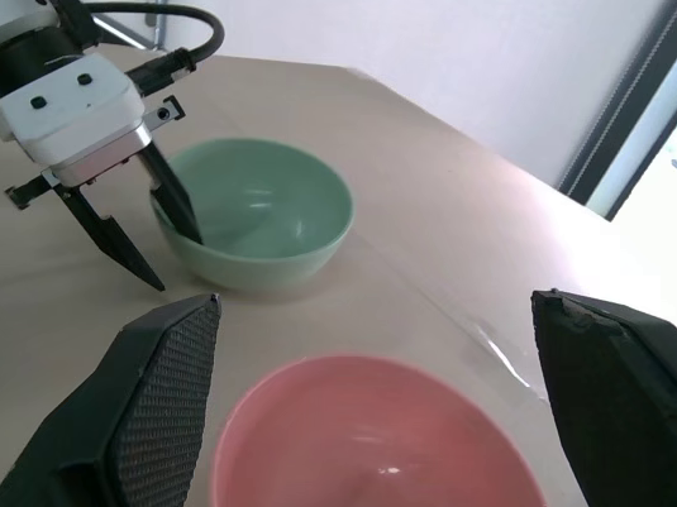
Is the spot at pixel [323, 191] more distant from the camera than 20 cm? Answer: yes
In this photo, does the spot at pixel [365, 506] lie less than 10 cm from the point the shot was taken from? Answer: no
Could you estimate how far the spot at pixel [168, 237] is from the camera? Roughly is fine. Tell me briefly. Answer: From where the picture was taken, the spot at pixel [168, 237] is about 30 cm away.
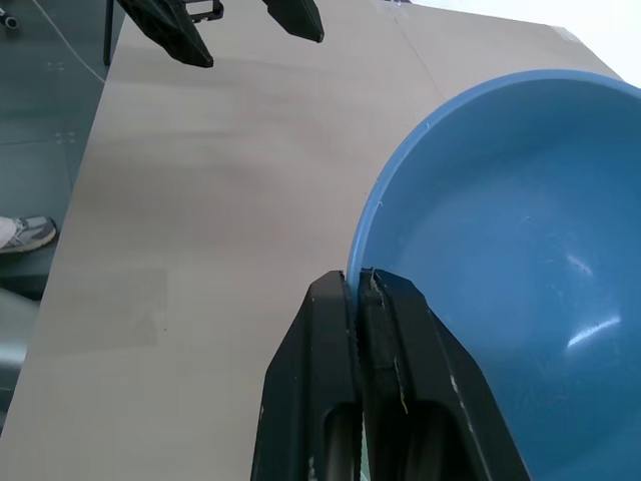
Is the spot at pixel [99, 144] more distant from the camera than 20 cm? Answer: yes
In this photo, does the spot at pixel [395, 40] lie less than 40 cm from the point the shot was taken from? Answer: no
Could you estimate how far the spot at pixel [564, 216] is from the camera? Roughly is fine. Tell me briefly. Answer: From where the picture was taken, the spot at pixel [564, 216] is about 13 cm away.
